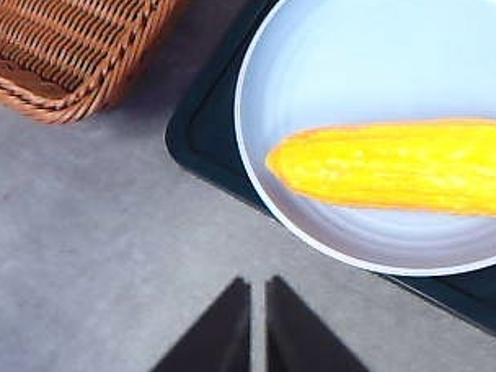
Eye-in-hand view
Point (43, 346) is 0.0 cm above the work surface.
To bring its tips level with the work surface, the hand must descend 25.6 cm.
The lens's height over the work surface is 37.5 cm.
